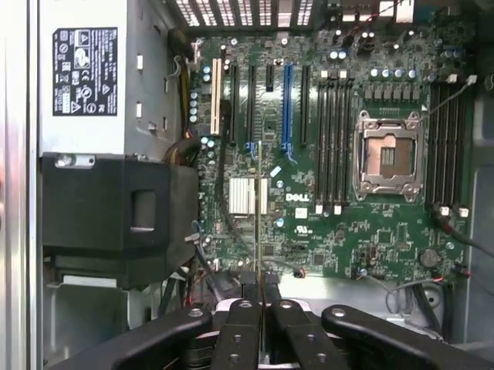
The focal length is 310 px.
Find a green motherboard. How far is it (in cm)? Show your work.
Location: (359, 156)
Opposite edges: (330, 276), (332, 29)
Span in pixels = √((332 − 330)² + (276 − 29)²) = 247 px
Real span ≈ 28.6 cm
Depth = focal length × real span / span in pixels = 310 × 28.6 / 247 = 35.9 cm
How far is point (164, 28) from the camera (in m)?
0.296
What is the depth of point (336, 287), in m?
0.368
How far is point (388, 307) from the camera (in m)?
0.365
